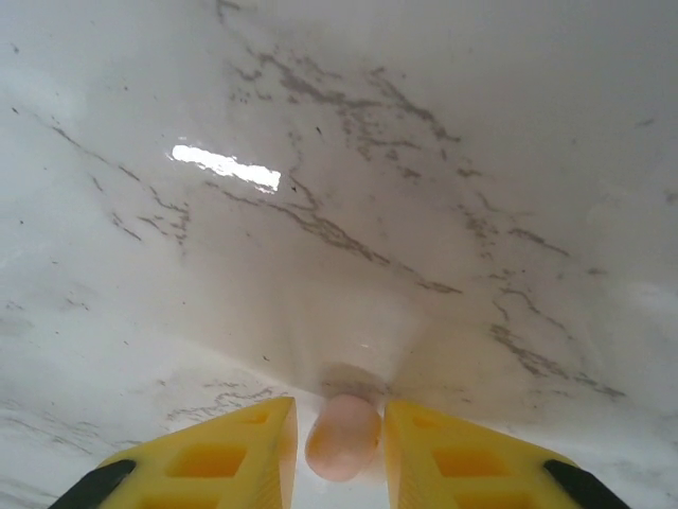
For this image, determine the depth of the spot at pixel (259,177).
Estimated at 2.7 inches.
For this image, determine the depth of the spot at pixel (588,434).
Estimated at 3.4 inches.
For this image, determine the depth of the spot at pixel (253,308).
Estimated at 3.4 inches.
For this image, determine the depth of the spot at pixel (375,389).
Estimated at 3.7 inches.
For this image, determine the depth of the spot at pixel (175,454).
Estimated at 2.6 inches.
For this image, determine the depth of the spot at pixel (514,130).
Estimated at 2.2 inches.
